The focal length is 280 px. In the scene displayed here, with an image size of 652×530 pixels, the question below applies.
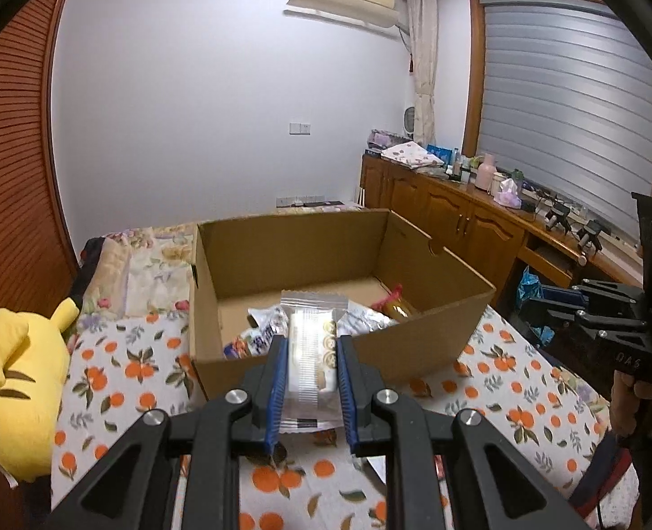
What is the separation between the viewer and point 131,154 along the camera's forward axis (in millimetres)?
1453

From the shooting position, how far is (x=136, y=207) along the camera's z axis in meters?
1.65

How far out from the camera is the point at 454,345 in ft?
0.97

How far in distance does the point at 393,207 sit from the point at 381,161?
386mm

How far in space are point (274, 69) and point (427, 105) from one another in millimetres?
1186

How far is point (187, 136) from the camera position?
159.3 cm

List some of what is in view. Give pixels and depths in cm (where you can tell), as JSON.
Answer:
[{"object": "open cardboard box", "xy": [429, 334], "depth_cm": 24.4}, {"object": "wooden cabinet", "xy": [451, 217], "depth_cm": 153.7}, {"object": "yellow plush toy", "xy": [25, 379]}]

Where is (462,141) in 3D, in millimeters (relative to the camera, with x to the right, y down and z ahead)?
(1029, -928, 1740)

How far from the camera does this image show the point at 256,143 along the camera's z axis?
1857mm

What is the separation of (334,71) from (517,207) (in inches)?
64.52

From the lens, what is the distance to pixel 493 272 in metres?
1.31

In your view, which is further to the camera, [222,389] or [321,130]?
[321,130]

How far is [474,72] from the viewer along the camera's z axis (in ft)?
4.61

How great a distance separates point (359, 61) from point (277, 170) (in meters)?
1.17

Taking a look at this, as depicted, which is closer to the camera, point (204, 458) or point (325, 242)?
point (204, 458)

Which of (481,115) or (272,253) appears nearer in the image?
(272,253)

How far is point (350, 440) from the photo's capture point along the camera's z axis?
2.72 inches

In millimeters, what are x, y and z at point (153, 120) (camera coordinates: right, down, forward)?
(-1160, -996, 1414)
